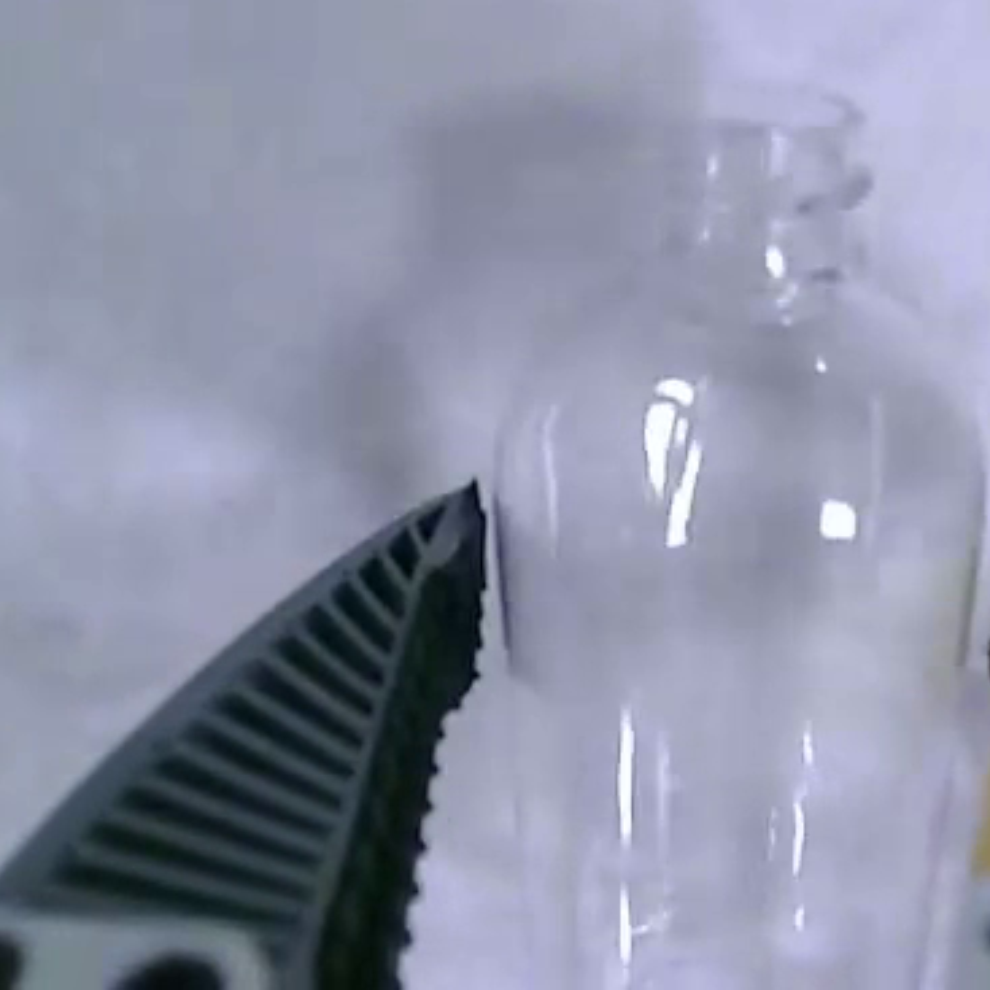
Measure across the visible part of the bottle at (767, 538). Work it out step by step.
Real size ~ 4.9 cm
Endpoints: (500, 538), (977, 538)
Size in pixels = 977 - 500 = 477 px
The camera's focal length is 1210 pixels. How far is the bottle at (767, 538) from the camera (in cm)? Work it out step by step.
Depth = focal length * real size / size in pixels = 1210 * 4.9 / 477 = 12.4 cm
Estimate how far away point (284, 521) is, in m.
0.131
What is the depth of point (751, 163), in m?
0.117
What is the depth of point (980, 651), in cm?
13.2
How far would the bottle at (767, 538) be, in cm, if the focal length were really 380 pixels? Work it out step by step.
Depth = focal length * real size / size in pixels = 380 * 4.9 / 477 = 3.9 cm
